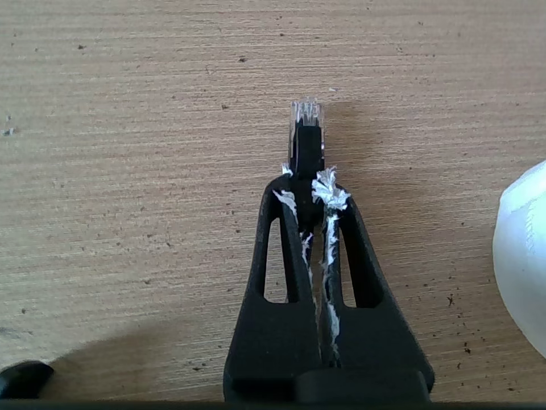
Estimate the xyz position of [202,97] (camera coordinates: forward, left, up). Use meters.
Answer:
(0.155, 0.029, 0.045)

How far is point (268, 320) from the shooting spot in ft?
0.27

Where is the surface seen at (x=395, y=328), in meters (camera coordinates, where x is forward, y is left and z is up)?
(0.079, -0.027, -0.027)

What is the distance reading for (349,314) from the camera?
82mm

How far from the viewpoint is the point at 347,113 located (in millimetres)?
160

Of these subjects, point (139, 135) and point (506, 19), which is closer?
point (139, 135)

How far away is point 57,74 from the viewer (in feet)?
0.50

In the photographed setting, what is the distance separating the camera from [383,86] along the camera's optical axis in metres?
0.17

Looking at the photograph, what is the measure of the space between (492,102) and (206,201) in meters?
0.13

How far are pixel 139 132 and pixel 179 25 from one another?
55 millimetres

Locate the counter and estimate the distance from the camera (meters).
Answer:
[80, 171], 0.139 meters

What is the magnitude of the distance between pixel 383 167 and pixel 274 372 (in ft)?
0.35

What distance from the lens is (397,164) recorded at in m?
0.15

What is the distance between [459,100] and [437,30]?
0.04m

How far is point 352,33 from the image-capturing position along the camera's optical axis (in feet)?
0.56

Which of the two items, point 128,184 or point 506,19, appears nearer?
point 128,184

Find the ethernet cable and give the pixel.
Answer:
[306,134]

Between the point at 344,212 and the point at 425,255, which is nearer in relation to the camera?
the point at 344,212

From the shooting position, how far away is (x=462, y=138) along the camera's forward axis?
159mm
